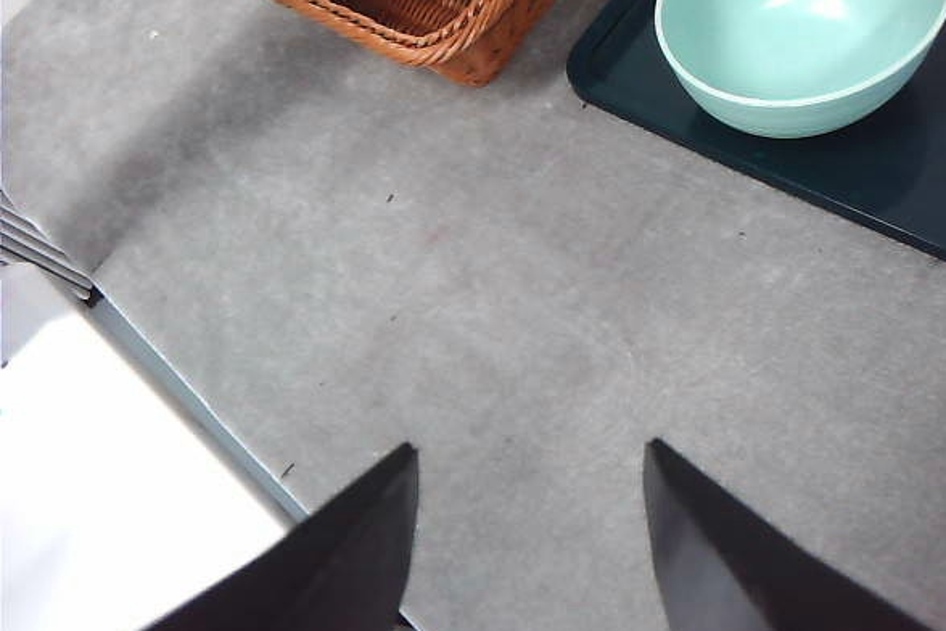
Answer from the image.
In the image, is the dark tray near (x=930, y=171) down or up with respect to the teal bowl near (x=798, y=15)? down
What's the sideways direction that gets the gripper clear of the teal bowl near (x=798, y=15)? left
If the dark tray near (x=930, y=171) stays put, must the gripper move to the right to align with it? yes
